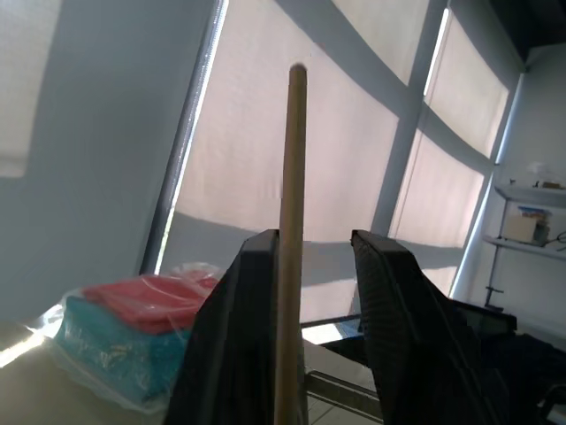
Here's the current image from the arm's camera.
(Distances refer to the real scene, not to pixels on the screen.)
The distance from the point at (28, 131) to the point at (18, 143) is 3.1 cm.
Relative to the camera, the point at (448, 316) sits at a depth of 6.7 cm.
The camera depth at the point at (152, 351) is 36.5 cm.
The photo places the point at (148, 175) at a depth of 87.3 cm.
